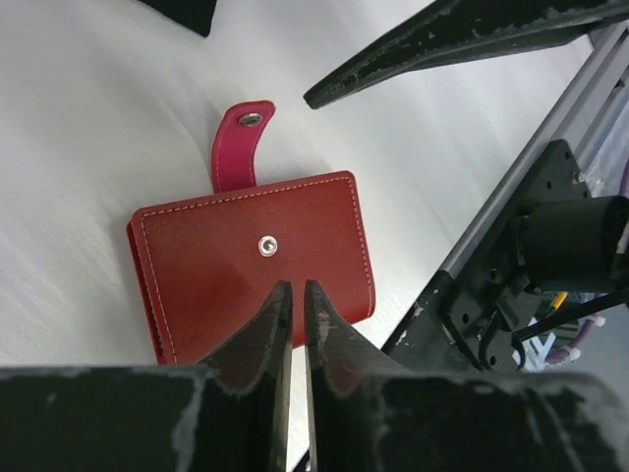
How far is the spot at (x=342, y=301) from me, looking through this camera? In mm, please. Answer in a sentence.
It's 202 millimetres away.
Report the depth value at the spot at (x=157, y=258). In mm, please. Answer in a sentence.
The camera is 160 millimetres from the spot at (x=157, y=258).
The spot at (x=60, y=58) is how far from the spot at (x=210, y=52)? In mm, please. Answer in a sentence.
I'd say 63 millimetres.
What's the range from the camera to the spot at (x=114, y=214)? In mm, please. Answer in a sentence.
I'd estimate 169 millimetres.
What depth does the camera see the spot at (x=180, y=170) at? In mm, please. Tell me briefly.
185 millimetres or so.
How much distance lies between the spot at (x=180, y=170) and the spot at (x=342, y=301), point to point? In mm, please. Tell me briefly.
95 millimetres
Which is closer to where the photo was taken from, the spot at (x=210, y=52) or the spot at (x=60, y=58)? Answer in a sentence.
The nearer one is the spot at (x=60, y=58).
